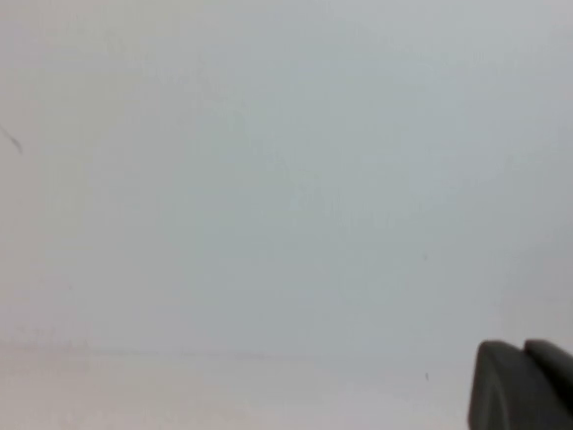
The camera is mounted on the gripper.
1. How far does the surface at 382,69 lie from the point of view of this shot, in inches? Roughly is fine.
Maybe 20 in.
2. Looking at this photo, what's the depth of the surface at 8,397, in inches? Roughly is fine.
I'd say 19 in.
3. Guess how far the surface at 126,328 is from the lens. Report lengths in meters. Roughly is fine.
0.54 m from the camera.
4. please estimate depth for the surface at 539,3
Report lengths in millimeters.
It's 495 mm away.
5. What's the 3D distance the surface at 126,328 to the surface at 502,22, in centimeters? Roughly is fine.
approx 42 cm
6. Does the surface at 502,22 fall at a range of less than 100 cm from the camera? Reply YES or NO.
YES.
